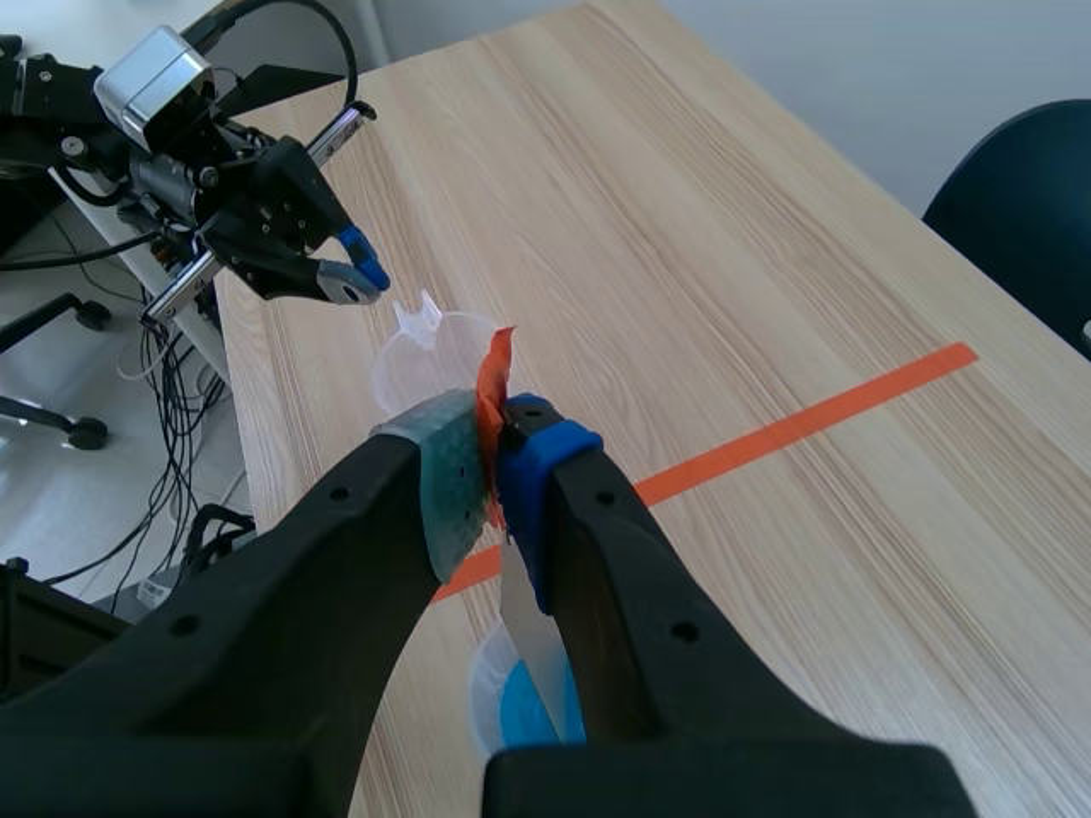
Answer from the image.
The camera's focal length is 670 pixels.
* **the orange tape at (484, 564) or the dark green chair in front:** orange tape
